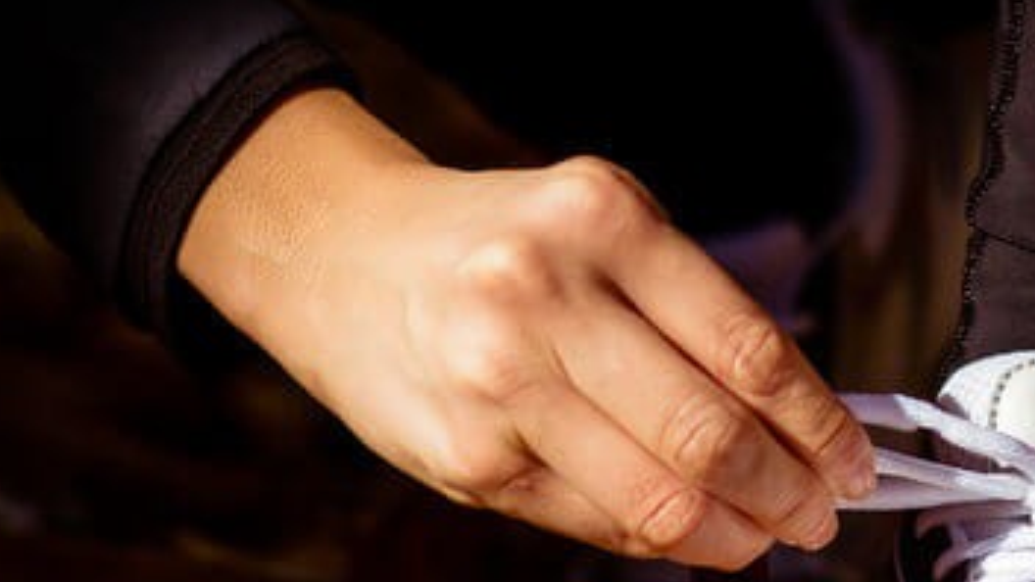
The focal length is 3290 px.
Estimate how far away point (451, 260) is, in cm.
67.3
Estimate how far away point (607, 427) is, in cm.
68.0
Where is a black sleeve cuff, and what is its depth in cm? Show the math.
Location: (198, 171)
Edge pixels: (127, 315), (295, 30)
Apparent size = √((295 − 127)² + (315 − 30)²) = 331 px
Real size ≈ 7.3 cm
Distance = focal length × real size ÷ apparent size = 3290 × 7.3 ÷ 331 = 72.6 cm
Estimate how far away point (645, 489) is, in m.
0.683
